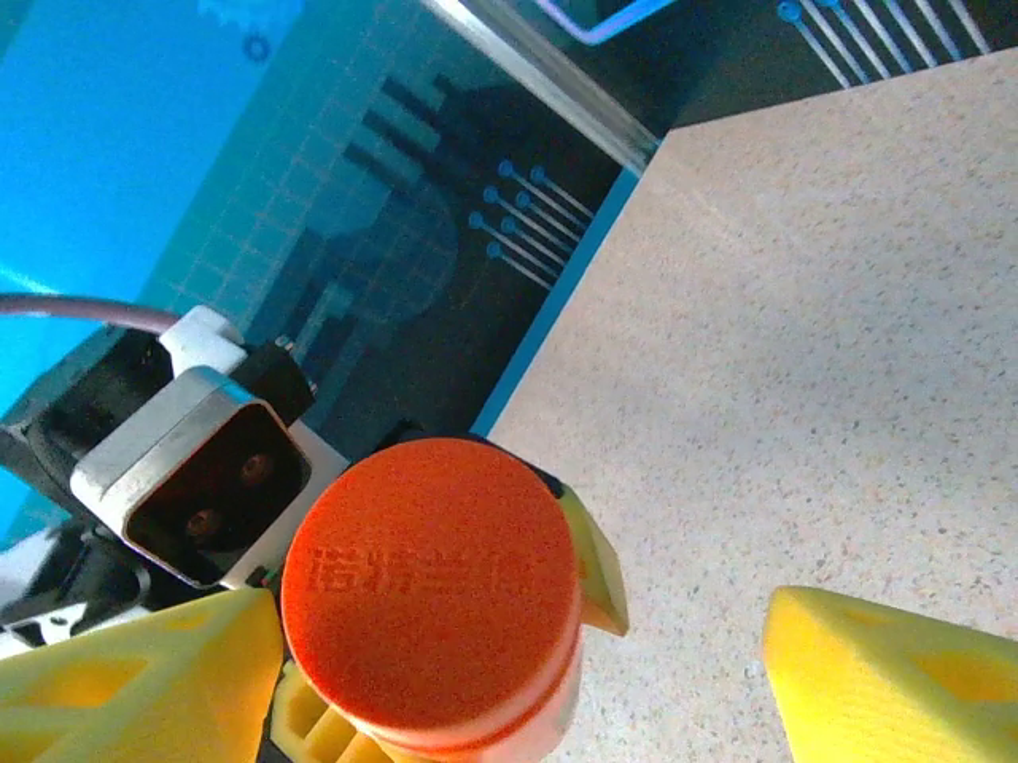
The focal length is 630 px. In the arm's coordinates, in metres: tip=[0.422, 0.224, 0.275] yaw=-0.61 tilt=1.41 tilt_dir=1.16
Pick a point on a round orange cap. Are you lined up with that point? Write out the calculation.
Round orange cap: at (431, 587)
Spot straight below the gripper: (520, 618)
Offset right in the image ≈ -0.008 m
Offset up in the image ≈ 0.005 m
Image right, in the arm's axes = (cos(yaw), sin(yaw)) = (cos(-0.61), sin(-0.61)) = (0.820, -0.573)
Image up, in the arm's axes = (-sin(yaw), cos(yaw)) = (0.573, 0.820)
Move = offset right × image right + offset up × image up = -0.008 × (0.820, -0.573) + 0.005 × (0.573, 0.820) = (-0.004, 0.009) m
Target = tip + move = (0.422, 0.224) + (-0.004, 0.009) = (0.418, 0.233) m
Distance to move = √((-0.004)² + 0.009²) = 0.010 m
Lined up (within 0.02 m)? 0.010 < 0.02, so yes
